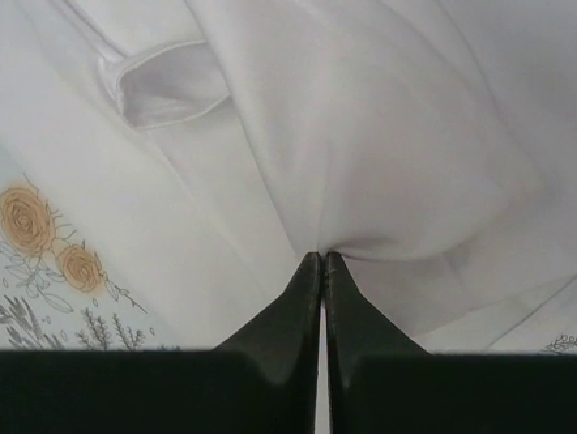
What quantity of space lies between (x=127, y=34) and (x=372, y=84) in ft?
0.400

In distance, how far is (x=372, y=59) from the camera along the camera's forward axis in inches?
6.84

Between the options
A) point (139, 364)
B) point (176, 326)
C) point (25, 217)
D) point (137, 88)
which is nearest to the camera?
point (139, 364)

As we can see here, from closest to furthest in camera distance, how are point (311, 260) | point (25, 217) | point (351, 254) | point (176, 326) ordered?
point (311, 260)
point (351, 254)
point (176, 326)
point (25, 217)

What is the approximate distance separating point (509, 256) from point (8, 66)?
254 mm

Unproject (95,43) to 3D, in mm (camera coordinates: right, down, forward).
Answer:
(-88, -80, 239)

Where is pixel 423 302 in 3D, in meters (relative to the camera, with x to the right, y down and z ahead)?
(0.055, 0.035, 0.207)

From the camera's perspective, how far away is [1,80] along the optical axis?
0.881 ft

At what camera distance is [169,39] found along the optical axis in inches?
8.82

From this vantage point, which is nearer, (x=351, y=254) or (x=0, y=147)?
(x=351, y=254)

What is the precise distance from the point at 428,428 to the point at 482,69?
0.567ft

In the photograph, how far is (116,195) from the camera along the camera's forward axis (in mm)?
261

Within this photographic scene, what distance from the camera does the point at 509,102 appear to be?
17.8 cm

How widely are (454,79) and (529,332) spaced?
0.344ft

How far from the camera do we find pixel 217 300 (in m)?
0.255

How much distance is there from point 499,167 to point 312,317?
0.113m

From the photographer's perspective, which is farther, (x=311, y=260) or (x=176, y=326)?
(x=176, y=326)

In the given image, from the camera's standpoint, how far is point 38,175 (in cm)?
27.8

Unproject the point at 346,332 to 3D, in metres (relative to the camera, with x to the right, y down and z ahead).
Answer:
(0.010, 0.020, 0.088)

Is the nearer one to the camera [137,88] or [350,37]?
[350,37]

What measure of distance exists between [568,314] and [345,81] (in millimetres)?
124

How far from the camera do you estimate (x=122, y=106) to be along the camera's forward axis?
22.7cm

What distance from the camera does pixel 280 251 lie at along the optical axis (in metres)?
0.234
